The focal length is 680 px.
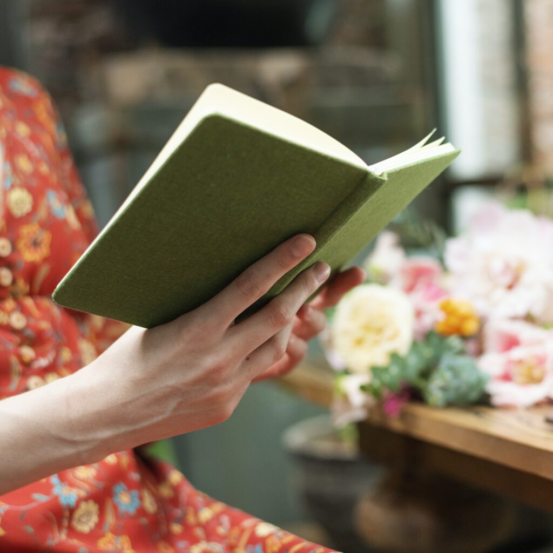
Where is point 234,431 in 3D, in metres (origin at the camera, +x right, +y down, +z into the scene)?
(-0.13, 0.49, 2.15)

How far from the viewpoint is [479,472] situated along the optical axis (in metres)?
0.84

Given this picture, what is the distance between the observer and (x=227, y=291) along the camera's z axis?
52 centimetres

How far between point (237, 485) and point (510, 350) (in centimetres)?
146

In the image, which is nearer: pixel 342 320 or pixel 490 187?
pixel 342 320

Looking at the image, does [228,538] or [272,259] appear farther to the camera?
[228,538]

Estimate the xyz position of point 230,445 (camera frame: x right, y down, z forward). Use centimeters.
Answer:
(-14, 53, 215)

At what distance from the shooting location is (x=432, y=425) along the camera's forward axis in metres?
0.87

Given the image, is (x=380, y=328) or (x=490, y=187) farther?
(x=490, y=187)

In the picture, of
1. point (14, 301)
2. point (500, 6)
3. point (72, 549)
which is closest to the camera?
point (72, 549)

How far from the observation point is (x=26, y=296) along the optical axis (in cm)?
73

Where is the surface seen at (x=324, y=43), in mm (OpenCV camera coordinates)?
(183, -884, 2586)

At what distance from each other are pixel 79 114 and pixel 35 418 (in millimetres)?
1889

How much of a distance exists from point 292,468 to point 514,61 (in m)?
1.53

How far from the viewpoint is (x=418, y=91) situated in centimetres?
240

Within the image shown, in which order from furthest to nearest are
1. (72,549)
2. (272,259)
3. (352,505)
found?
(352,505), (72,549), (272,259)

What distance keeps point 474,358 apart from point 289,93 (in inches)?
57.1

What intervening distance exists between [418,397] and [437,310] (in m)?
0.13

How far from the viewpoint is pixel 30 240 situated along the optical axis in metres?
0.74

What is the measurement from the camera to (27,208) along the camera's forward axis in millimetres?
753

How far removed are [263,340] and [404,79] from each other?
208 centimetres

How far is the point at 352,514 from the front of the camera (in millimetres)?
1786

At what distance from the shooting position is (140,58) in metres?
2.14
